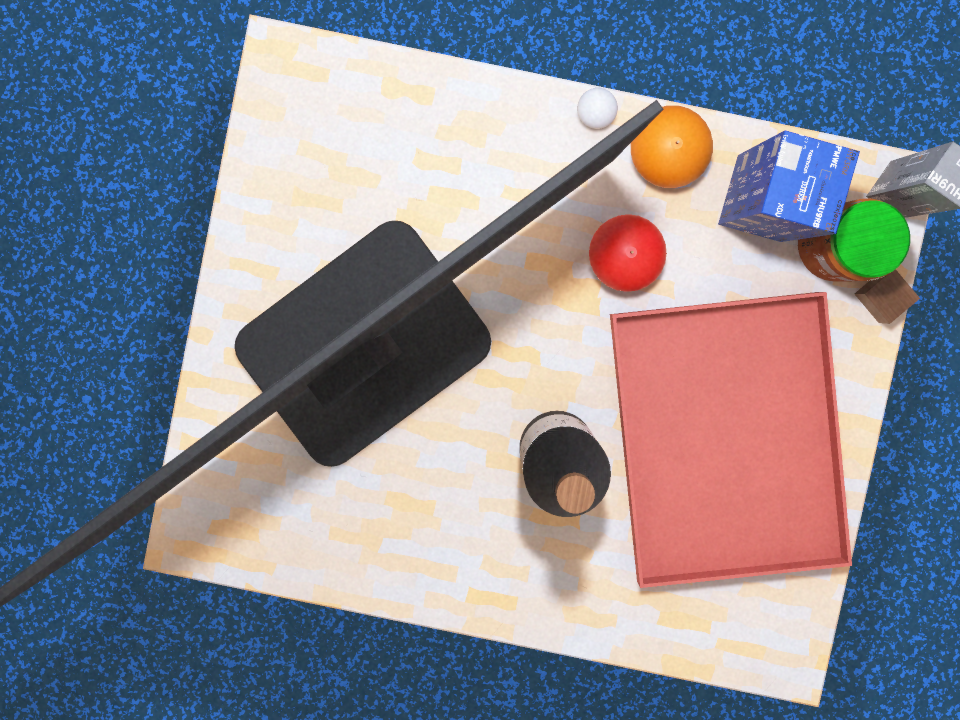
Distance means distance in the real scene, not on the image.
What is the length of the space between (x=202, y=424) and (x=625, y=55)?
3.671 ft

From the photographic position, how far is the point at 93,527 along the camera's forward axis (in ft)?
2.939

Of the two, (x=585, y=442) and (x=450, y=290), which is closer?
(x=585, y=442)

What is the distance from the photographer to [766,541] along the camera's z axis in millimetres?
1350

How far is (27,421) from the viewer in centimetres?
221.2

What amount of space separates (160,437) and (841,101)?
124.5cm

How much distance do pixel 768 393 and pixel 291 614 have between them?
1140 millimetres

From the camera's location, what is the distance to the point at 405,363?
4.384 ft

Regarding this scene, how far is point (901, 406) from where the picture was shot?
2.198 m

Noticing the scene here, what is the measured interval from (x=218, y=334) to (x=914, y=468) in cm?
131.9

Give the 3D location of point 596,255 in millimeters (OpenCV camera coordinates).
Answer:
(112, -101, 1285)

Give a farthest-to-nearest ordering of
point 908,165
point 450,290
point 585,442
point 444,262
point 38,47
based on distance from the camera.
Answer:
1. point 38,47
2. point 450,290
3. point 908,165
4. point 585,442
5. point 444,262

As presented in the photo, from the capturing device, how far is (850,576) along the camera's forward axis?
7.266ft

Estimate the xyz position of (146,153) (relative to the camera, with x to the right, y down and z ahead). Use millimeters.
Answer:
(-546, -338, 2185)

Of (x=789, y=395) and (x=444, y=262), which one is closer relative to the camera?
(x=444, y=262)

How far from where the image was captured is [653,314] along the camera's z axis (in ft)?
4.391

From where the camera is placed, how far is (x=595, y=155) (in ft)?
2.885
